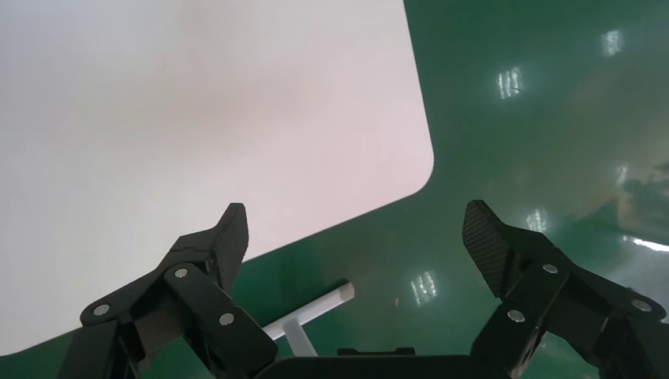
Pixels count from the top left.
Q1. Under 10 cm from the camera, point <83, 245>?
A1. nope

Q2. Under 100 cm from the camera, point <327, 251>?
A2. yep

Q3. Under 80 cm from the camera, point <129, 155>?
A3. yep

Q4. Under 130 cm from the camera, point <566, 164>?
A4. yep

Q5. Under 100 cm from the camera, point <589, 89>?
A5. yep

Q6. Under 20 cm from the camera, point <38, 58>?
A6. nope

